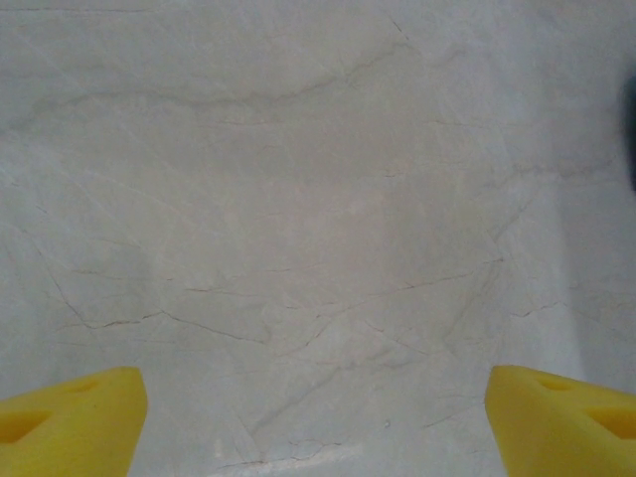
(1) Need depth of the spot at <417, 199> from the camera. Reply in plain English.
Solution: 0.284 metres or so.
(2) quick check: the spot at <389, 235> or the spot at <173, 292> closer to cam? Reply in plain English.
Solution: I'd say the spot at <173, 292>.
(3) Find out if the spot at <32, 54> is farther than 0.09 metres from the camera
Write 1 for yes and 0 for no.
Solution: 1
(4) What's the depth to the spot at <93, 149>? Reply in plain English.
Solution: About 0.195 metres from the camera.
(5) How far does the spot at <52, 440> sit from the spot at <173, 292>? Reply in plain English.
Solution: Just about 0.147 metres.
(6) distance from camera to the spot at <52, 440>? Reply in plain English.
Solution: About 0.062 metres from the camera.
